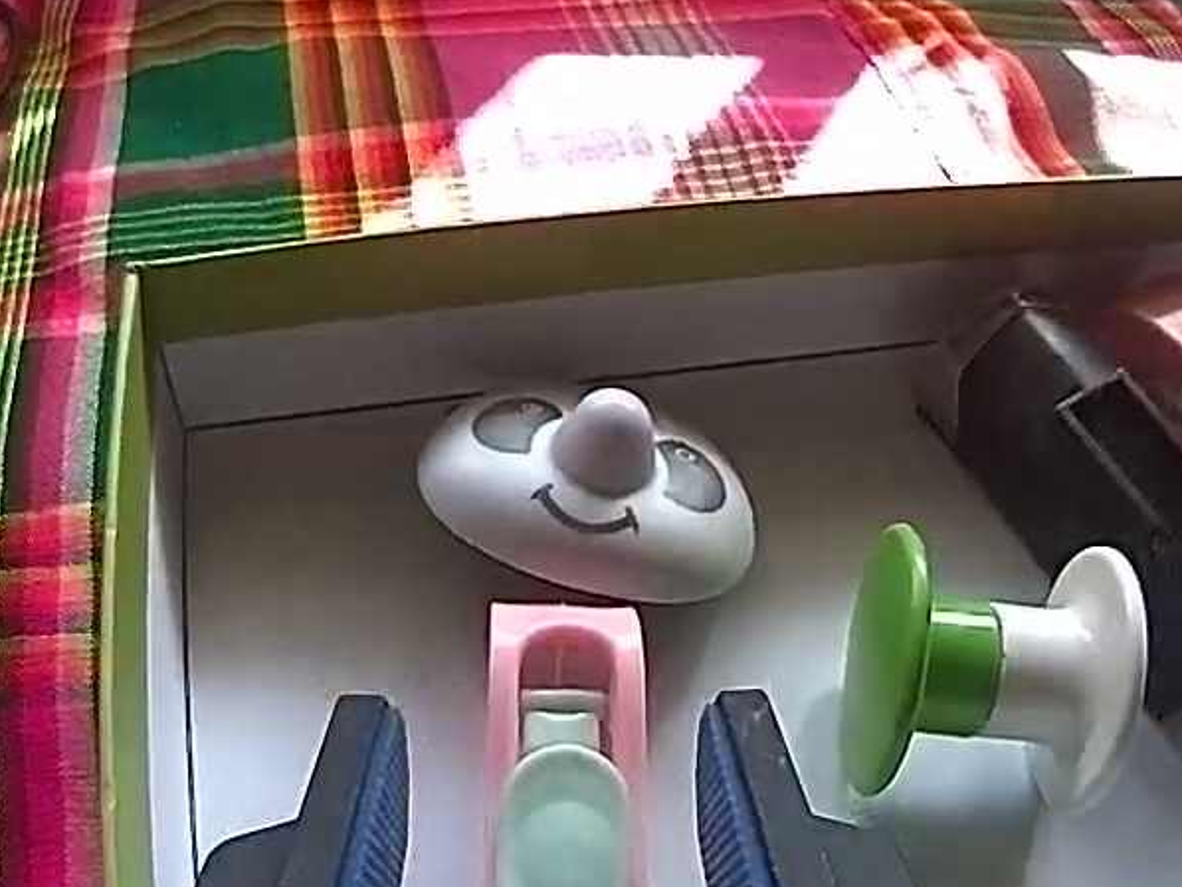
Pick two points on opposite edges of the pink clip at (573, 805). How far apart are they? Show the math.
Physical size ~ 1.7 cm
Endpoints: (488, 805), (644, 805)
Size in the image = 644 - 488 = 156 px
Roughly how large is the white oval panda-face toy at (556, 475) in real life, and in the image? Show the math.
Physical size ~ 4.4 cm
Endpoints: (436, 430), (753, 549)
Size in the image = sqrt((753 - 436)**2 + (549 - 430)**2) = 339 px
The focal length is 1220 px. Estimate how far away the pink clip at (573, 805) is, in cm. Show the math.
Depth = focal length * physical size / size in the image = 1220 * 1.7 / 156 = 13.3 cm
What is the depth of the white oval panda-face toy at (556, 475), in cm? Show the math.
Depth = focal length * physical size / size in the image = 1220 * 4.4 / 339 = 15.8 cm
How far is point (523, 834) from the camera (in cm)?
12.3
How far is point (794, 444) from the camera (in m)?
0.184
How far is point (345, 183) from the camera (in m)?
0.221
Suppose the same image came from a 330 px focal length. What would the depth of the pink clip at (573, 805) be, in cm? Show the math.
Depth = focal length * physical size / size in the image = 330 * 1.7 / 156 = 3.6 cm
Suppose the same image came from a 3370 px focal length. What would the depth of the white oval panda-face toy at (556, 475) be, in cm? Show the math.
Depth = focal length * physical size / size in the image = 3370 * 4.4 / 339 = 43.7 cm
